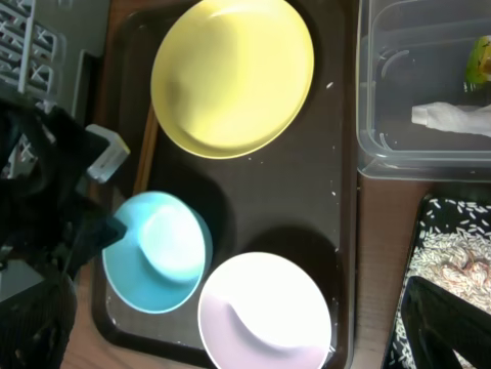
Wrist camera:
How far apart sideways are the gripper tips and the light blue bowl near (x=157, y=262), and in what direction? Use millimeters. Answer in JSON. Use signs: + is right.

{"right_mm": -90}

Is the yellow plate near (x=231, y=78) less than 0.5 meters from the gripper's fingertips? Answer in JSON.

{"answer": true}

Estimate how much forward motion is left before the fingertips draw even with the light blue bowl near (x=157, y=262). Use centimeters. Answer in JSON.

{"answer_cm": 23.3}

